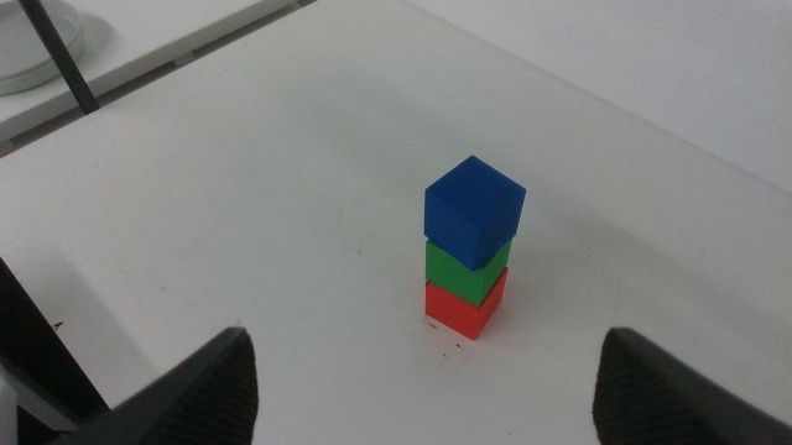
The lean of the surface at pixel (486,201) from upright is 88 deg.
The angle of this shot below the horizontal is 50 deg.
